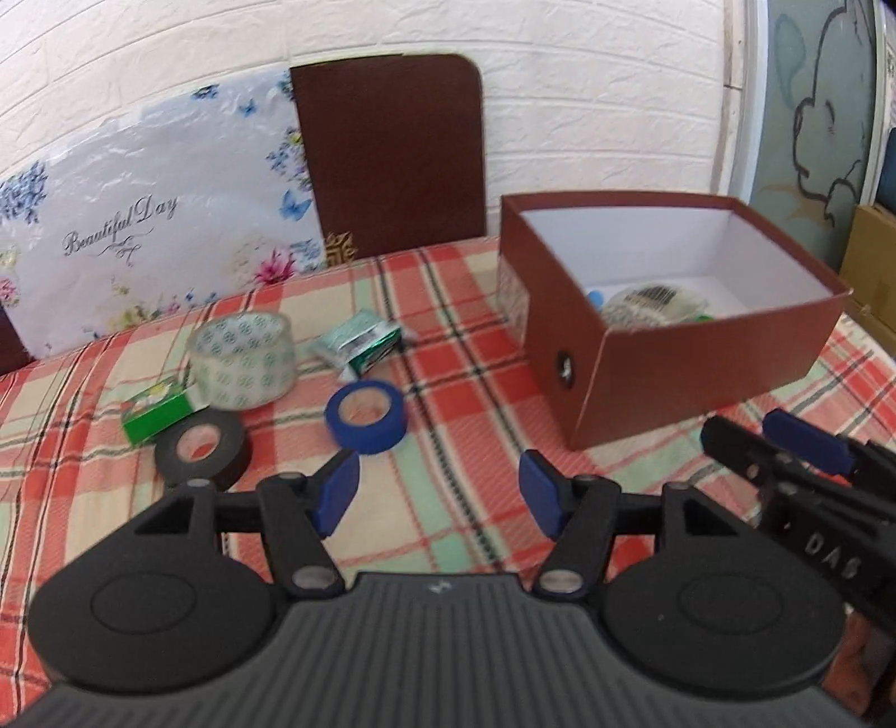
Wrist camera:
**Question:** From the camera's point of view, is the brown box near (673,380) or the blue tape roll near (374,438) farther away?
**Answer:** The blue tape roll.

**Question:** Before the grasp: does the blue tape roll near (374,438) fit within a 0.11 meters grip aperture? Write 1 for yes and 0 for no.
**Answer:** 1

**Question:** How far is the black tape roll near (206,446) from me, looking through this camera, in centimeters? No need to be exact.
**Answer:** 25 centimeters.

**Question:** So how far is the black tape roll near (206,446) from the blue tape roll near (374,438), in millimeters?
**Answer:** 119 millimeters.

